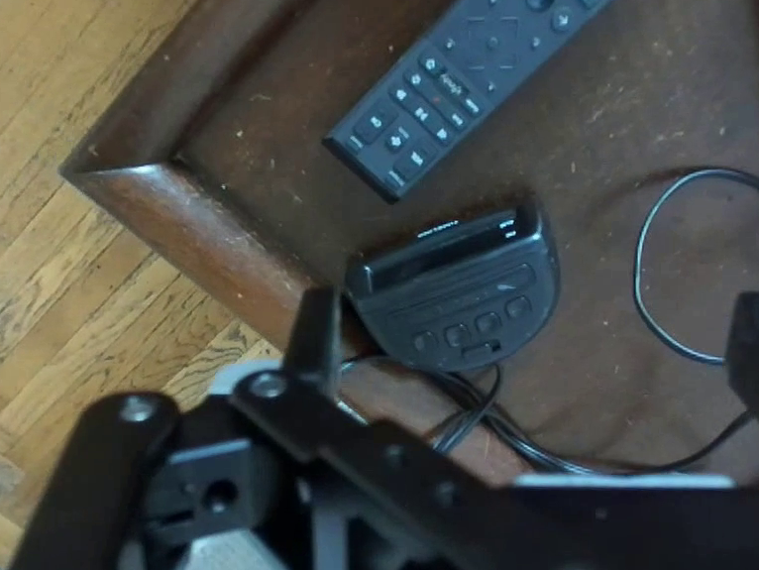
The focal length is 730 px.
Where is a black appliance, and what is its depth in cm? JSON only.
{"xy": [450, 299], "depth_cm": 32.9}
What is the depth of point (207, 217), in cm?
33.8
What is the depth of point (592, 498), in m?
0.09
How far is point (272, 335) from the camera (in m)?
0.35
